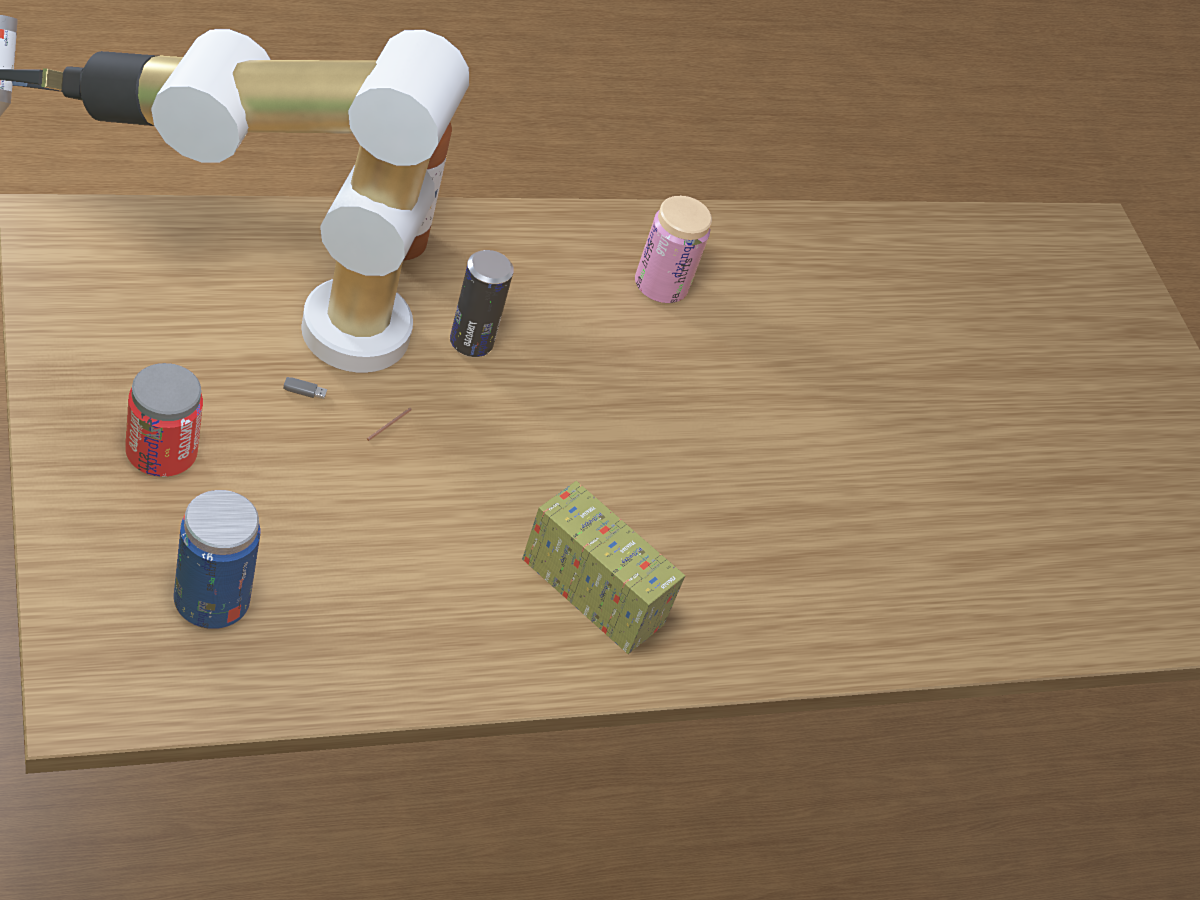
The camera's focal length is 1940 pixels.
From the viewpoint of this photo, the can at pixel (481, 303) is 2.22 m away.
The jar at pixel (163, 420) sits 2.01 m from the camera.
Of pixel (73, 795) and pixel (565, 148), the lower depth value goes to pixel (73, 795).
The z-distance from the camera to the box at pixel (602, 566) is 2.02 m.
